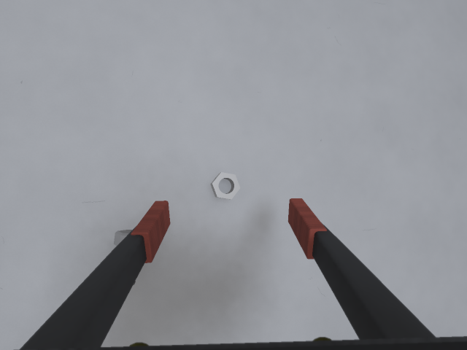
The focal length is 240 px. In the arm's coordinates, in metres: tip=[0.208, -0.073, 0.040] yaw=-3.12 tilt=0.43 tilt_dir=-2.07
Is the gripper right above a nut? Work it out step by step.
Nut: pixel (233, 184)
Where the gripper would land: (218, 208)
Gap right in the picture ≈ 0.010 m
Gap up in the picture ≈ 0.019 m
Picture right, in the arm's axes = (cos(yaw), sin(yaw)) = (cos(-3.12), sin(-3.12)) = (-1.000, -0.022)
Picture up, in the arm's axes = (-sin(yaw), cos(yaw)) = (0.022, -1.000)
Move = gap right · picture right + gap up · picture up = 0.010 · (-1.000, -0.022) + 0.019 · (0.022, -1.000) = (-0.010, -0.019) m
New position = tip + move = (0.208, -0.073) + (-0.010, -0.019) = (0.198, -0.092) m
Distance to move = √((-0.010)² + (-0.019)²) = 0.021 m
Lined up (within 0.02 m)? 0.021 ≥ 0.02, so no
